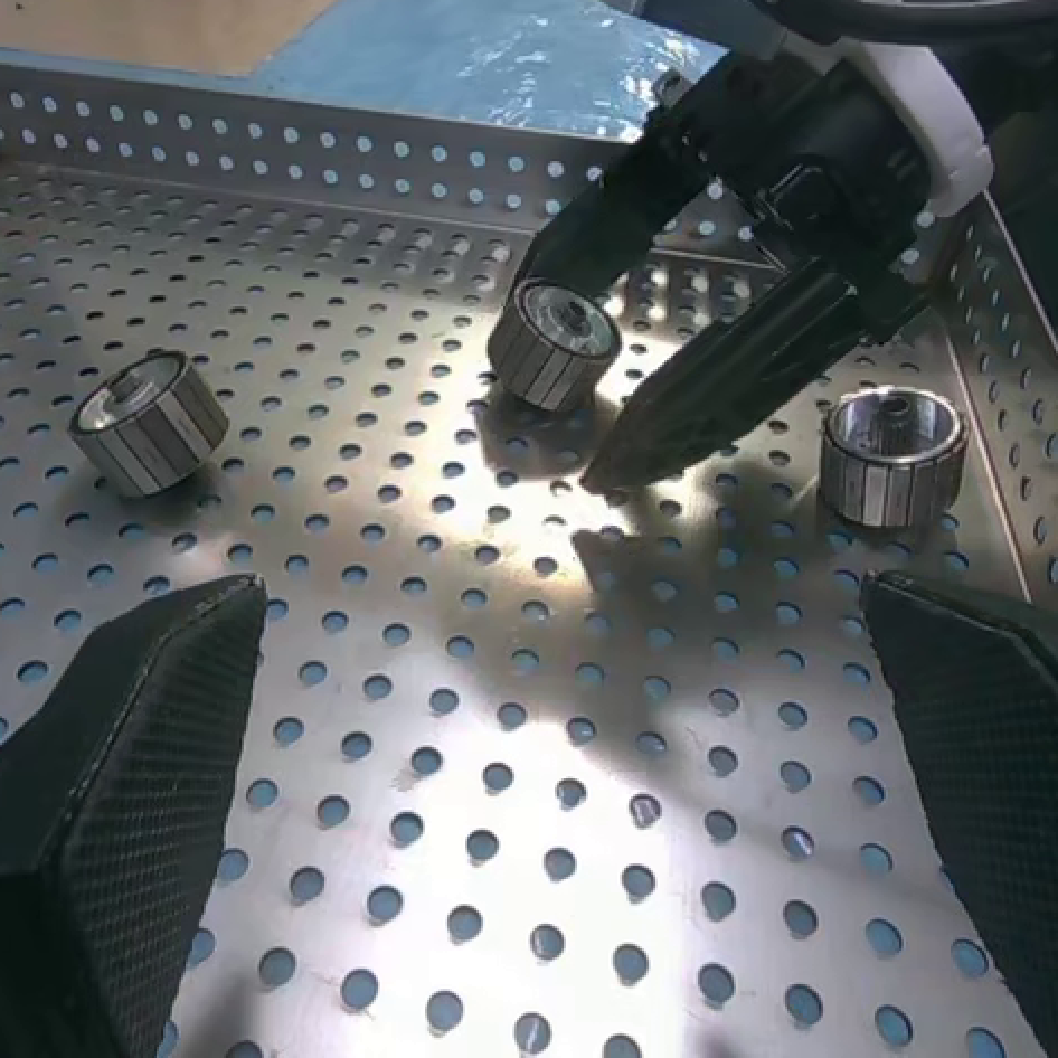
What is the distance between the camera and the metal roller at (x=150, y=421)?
21.4 cm

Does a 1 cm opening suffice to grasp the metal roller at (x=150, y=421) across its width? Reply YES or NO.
NO

